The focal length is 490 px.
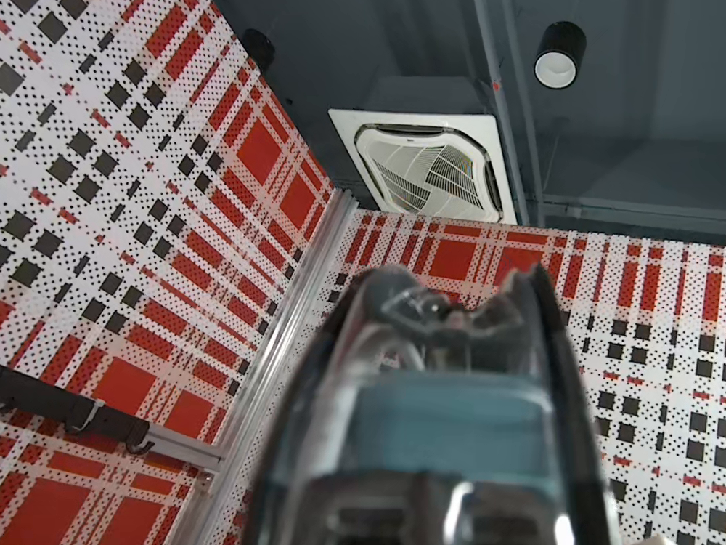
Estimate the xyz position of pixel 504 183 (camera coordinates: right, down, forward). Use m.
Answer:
(0.777, -0.444, 2.568)

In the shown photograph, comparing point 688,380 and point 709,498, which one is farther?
point 688,380

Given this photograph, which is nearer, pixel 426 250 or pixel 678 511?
pixel 678 511

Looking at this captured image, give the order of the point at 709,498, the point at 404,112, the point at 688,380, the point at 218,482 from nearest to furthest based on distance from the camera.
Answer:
1. the point at 709,498
2. the point at 688,380
3. the point at 218,482
4. the point at 404,112

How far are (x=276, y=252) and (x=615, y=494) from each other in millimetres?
612

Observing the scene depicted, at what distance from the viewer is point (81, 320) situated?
2.000 ft

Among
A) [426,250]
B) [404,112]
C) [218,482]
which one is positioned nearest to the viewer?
[218,482]

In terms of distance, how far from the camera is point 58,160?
1.861 feet

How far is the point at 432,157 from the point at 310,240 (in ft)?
6.283

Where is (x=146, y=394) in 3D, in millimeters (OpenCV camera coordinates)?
(-278, 153, 690)

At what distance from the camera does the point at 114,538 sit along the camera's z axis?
0.682 meters

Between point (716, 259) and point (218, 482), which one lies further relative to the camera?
point (218, 482)

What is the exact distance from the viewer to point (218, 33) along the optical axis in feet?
2.325

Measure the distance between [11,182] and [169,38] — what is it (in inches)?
9.51

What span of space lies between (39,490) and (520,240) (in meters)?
0.702

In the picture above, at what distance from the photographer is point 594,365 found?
629 millimetres

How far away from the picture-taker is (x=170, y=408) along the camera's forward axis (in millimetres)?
725

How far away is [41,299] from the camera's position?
57.1 cm

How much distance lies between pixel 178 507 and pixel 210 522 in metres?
0.052

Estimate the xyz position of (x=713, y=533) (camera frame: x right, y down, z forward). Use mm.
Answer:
(391, 272, 483)

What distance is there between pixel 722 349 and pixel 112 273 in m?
0.761

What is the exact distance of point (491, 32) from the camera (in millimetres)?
2099

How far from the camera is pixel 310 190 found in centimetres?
91.0
